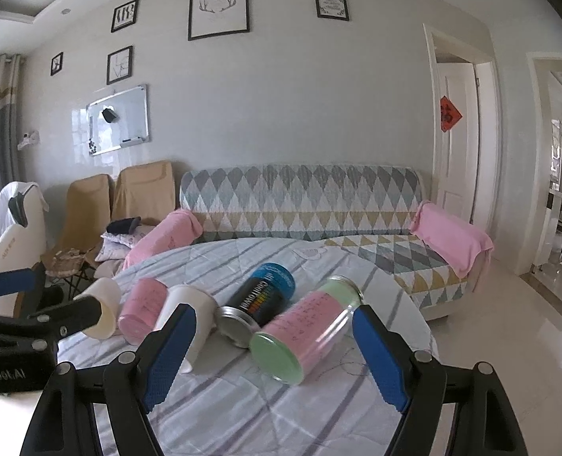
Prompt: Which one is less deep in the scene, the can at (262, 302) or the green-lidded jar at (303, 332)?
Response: green-lidded jar

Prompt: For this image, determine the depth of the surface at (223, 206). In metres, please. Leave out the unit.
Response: 1.40

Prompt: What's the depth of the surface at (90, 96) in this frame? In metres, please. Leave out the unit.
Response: 1.26

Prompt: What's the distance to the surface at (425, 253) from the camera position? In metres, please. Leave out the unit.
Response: 1.17

